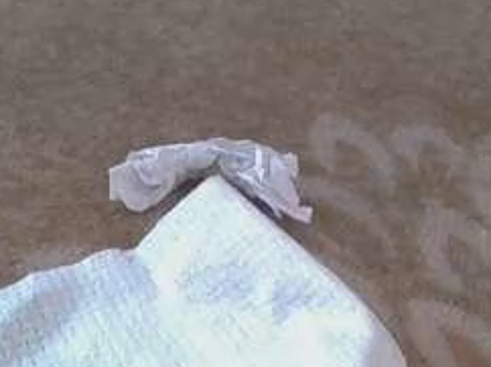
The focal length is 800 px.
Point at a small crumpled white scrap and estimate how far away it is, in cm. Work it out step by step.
Position in the image: (203, 163)
Edges: (110, 171), (296, 182)
Span in the image = sqrt((296 - 110)**2 + (182 - 171)**2) = 186 px
Actual span ~ 7.3 cm
Distance from the camera = focal length * actual span / span in the image = 800 * 7.3 / 186 = 31.4 cm
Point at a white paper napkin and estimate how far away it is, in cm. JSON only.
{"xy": [173, 349], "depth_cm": 25.9}
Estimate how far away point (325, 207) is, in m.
0.334
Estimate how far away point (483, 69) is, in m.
0.442
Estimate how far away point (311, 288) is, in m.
0.272
